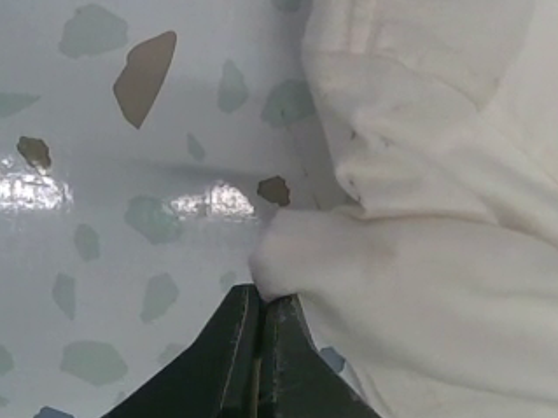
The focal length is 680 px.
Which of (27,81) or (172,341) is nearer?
(27,81)

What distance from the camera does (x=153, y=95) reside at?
0.186 meters

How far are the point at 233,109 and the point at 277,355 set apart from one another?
10.4 centimetres

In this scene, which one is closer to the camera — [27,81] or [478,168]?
[27,81]

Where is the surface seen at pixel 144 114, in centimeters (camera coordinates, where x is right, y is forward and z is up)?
(-3.7, 18.8, 2.6)

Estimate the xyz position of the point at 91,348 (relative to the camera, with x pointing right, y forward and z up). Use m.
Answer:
(-0.057, 0.211, -0.042)

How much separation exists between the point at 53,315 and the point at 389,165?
108 mm

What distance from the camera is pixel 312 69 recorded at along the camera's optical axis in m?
0.178

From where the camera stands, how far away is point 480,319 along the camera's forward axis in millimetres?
197

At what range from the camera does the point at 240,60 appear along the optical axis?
0.615 ft

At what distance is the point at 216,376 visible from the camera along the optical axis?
9.4cm

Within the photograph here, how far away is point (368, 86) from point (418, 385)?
0.364 feet

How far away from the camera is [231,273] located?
0.211 m

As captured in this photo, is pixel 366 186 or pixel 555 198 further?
pixel 555 198

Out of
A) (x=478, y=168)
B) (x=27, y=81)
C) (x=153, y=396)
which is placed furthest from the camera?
(x=478, y=168)

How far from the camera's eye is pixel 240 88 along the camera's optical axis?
7.49 inches

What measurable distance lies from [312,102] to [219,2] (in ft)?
0.125

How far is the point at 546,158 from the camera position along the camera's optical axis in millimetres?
211

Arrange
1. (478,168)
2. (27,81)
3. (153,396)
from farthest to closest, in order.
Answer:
(478,168) → (27,81) → (153,396)

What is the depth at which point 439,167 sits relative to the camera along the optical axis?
192 mm

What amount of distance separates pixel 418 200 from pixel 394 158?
1.5 cm

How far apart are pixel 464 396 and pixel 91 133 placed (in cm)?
15.5

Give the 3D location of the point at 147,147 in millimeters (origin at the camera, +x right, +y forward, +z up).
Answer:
(-36, 191, 17)
